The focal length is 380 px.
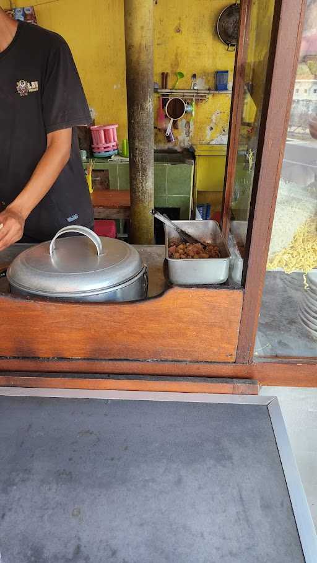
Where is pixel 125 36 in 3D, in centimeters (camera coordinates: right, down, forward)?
(-26, -196, 305)

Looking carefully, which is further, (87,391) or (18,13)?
(18,13)

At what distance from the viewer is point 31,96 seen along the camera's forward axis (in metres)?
1.72

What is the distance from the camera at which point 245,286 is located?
1039mm

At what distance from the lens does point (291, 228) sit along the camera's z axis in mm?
1088

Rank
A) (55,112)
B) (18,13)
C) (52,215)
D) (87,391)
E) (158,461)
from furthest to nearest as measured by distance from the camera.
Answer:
1. (18,13)
2. (52,215)
3. (55,112)
4. (87,391)
5. (158,461)

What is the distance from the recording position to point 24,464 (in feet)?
3.02

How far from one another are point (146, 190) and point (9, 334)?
2.57 meters

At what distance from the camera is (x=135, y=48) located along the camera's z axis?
9.96 feet

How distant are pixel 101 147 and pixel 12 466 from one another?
4.51 m

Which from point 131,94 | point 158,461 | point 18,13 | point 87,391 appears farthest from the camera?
point 18,13

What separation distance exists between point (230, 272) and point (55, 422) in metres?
0.68

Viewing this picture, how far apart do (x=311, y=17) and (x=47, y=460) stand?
45.7 inches

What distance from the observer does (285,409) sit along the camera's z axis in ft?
4.24

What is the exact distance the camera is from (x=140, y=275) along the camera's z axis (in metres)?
1.15

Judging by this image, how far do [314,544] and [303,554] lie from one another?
3 centimetres

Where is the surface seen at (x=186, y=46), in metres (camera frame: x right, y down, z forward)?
(0.36, -3.00, 4.87)

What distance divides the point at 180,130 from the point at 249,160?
442 centimetres

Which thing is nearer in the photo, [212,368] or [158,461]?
[158,461]

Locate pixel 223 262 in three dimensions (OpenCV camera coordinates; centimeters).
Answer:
(19, -5, 110)

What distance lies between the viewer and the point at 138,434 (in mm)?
1002

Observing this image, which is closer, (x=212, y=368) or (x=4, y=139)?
(x=212, y=368)

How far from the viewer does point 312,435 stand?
1369mm
